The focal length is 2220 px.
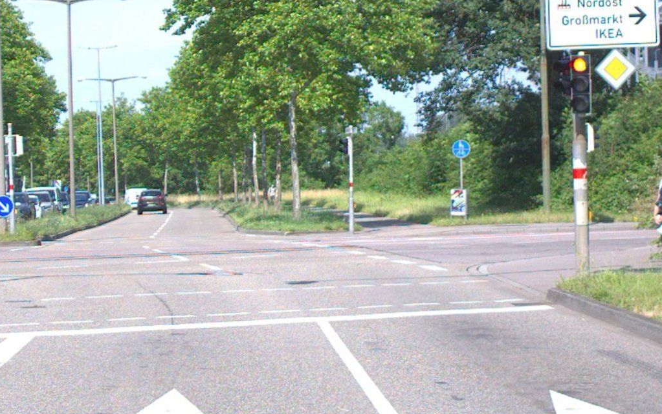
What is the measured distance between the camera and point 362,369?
59.9 feet

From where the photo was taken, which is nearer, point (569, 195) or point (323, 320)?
point (323, 320)

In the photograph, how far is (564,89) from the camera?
78819 millimetres

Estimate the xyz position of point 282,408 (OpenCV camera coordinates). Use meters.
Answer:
(-0.33, 1.37, 15.21)

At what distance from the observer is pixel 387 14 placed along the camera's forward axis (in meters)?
78.2

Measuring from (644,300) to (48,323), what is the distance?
6.47m

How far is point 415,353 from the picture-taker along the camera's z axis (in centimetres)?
1963

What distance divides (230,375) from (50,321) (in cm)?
674

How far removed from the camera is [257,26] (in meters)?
79.1

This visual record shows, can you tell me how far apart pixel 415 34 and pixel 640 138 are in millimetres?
9304

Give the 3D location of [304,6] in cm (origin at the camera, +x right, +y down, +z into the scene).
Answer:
(-90, -674, 7532)

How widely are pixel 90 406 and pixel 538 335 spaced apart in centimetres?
782

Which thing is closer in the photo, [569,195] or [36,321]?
[36,321]

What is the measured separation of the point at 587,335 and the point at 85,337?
4.94 meters

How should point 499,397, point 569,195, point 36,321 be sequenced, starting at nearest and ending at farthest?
point 499,397
point 36,321
point 569,195

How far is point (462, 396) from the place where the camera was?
52.7 feet

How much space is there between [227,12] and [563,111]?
12373 millimetres

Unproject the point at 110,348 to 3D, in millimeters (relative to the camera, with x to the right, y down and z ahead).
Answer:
(-2017, 1286, 20295)

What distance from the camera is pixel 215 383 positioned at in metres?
17.0

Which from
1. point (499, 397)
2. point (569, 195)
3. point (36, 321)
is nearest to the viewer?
point (499, 397)

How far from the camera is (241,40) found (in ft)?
261

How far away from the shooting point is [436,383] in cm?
1713
